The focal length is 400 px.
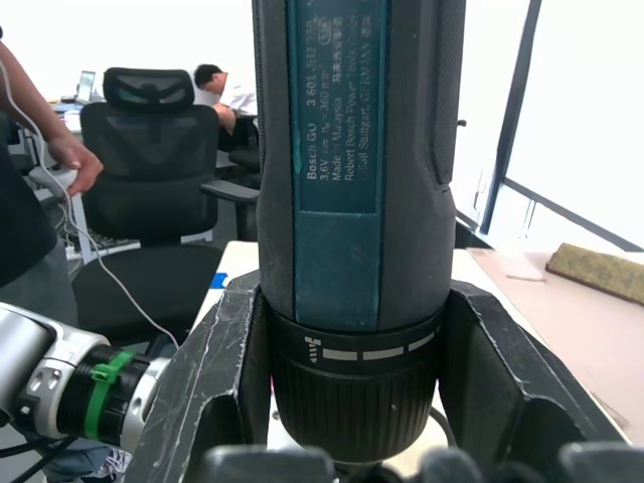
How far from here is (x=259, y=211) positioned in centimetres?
7.2

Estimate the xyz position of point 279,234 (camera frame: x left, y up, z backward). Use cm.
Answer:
(0.7, 0.1, -6.8)

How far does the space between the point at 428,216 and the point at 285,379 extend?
4.4 centimetres

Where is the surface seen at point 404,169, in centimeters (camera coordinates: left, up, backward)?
(-1.3, 1.1, -6.2)

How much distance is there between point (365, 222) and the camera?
64 millimetres

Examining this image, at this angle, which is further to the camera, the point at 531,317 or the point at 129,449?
the point at 531,317

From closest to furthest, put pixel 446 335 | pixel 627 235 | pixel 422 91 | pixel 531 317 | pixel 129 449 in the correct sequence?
pixel 422 91 < pixel 446 335 < pixel 129 449 < pixel 531 317 < pixel 627 235

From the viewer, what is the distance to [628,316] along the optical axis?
1.674 ft

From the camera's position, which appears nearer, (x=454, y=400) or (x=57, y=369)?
(x=454, y=400)

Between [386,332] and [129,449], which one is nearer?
[386,332]

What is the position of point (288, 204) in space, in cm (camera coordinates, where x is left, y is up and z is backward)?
(0.6, 0.6, -6.6)

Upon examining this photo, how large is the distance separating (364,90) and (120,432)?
25.0 centimetres

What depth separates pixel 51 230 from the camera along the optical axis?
0.664 meters

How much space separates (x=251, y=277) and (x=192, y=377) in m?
0.031

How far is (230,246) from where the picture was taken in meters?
0.662

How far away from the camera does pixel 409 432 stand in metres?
0.082

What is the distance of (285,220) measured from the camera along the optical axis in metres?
0.067

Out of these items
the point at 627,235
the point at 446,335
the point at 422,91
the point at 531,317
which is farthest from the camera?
the point at 627,235

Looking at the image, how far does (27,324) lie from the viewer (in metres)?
0.240

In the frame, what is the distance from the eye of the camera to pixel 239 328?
6.6 cm
